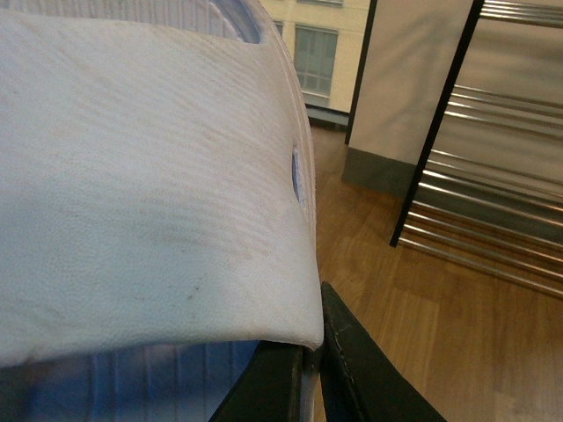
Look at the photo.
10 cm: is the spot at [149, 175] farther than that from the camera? no
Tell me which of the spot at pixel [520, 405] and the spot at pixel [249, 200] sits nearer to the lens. the spot at pixel [249, 200]
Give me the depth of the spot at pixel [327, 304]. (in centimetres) approx. 7.8 cm
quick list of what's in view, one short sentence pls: A large pale curved item up close, black gripper fingers, a brown floor, a rack of metal bars and a window.
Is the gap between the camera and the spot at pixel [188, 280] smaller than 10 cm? yes
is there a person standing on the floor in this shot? No, nobody is standing on the floor.
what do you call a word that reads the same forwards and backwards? A palindrome
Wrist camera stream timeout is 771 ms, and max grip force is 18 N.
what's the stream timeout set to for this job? The stream timeout is set to 771 ms.
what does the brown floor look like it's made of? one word Wood
